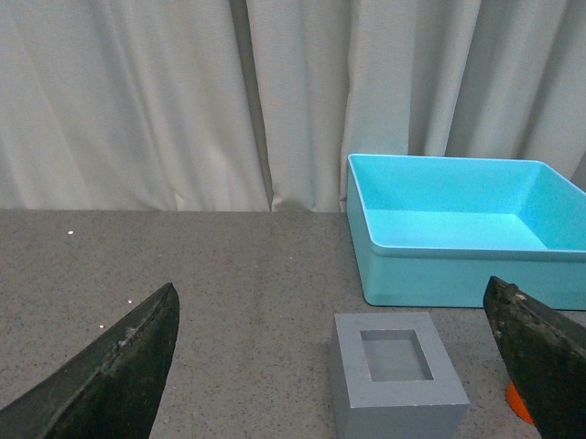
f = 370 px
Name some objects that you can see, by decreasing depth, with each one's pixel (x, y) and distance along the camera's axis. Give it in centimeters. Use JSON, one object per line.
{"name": "light blue plastic bin", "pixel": [426, 231], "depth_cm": 58.8}
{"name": "gray square block", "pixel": [393, 376], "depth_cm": 30.1}

